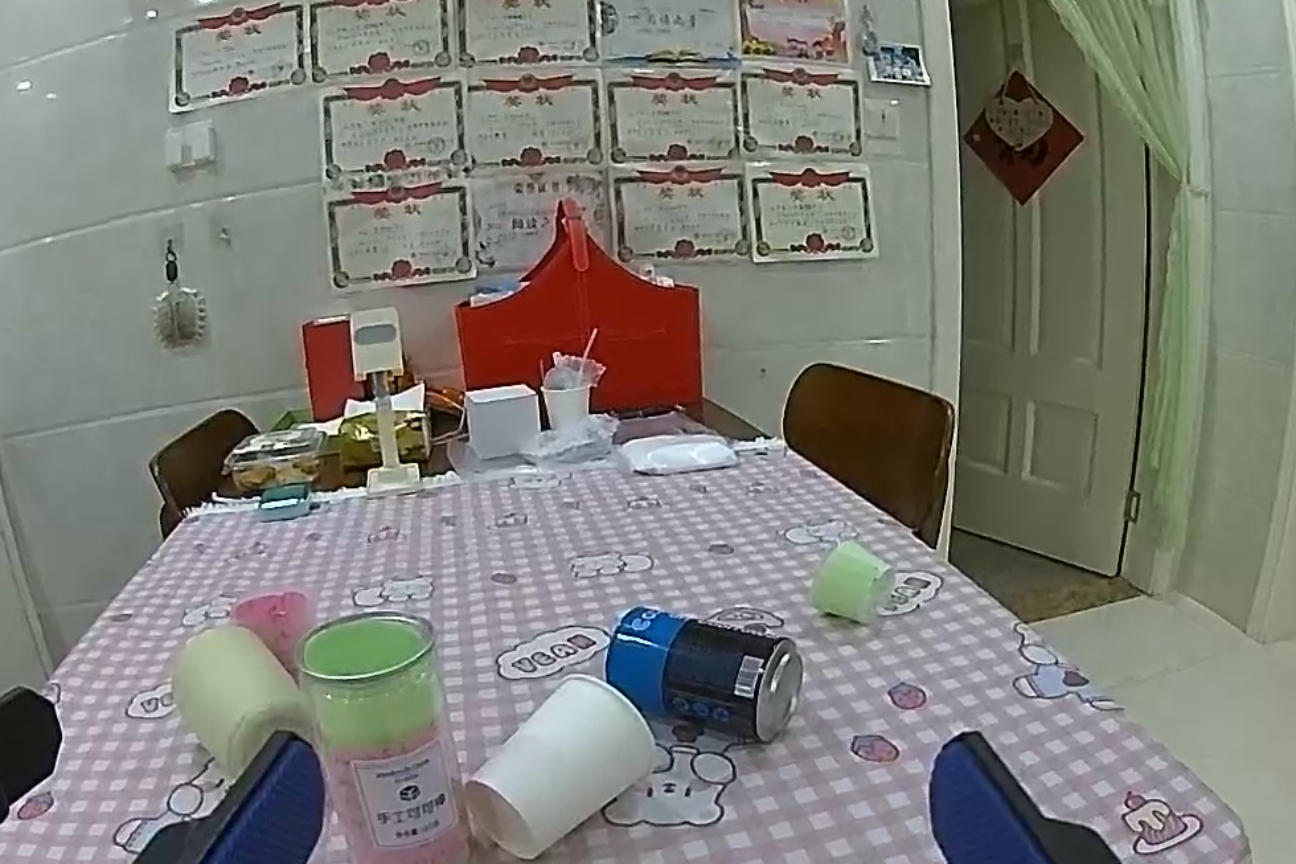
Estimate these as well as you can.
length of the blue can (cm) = 12.3
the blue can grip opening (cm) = 7.1
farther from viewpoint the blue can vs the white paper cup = blue can
